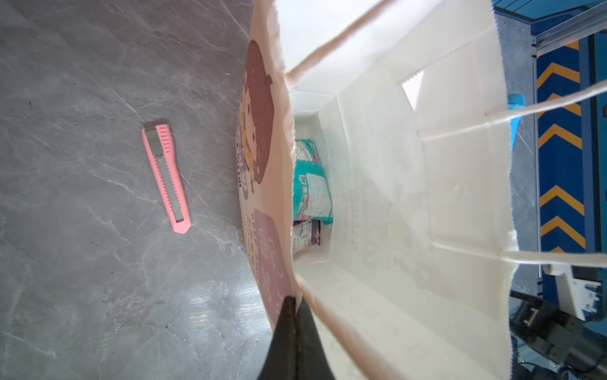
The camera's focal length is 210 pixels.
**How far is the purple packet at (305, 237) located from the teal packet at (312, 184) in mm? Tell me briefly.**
Roughly 85 mm in a straight line.

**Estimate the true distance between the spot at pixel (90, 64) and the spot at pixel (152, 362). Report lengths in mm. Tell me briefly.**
Close to 385 mm.

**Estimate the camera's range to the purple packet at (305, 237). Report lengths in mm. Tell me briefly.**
That's 336 mm.

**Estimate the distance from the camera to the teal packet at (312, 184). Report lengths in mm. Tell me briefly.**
301 mm.

